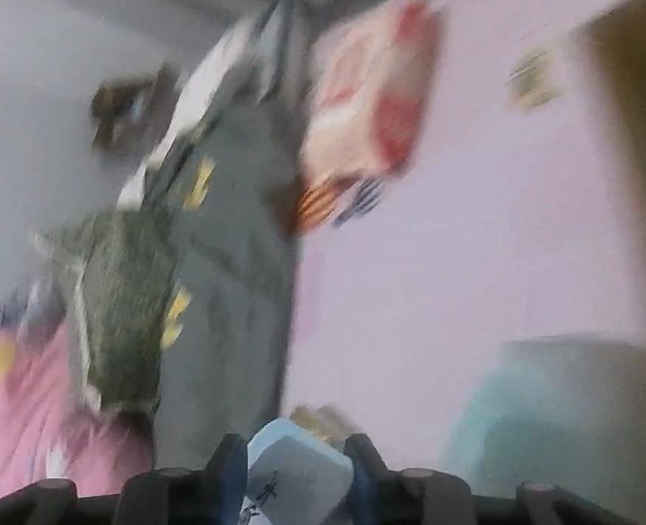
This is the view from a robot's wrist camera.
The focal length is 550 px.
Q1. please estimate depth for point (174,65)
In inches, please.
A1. 109.0in, roughly.

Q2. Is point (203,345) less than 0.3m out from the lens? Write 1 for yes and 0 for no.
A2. 0

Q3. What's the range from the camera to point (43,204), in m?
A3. 2.681m or so.

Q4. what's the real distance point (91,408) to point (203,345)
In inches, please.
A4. They're about 8.7in apart.

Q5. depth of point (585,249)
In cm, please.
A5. It's roughly 31.5cm from the lens.

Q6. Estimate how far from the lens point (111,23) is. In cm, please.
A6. Roughly 253.6cm from the viewpoint.

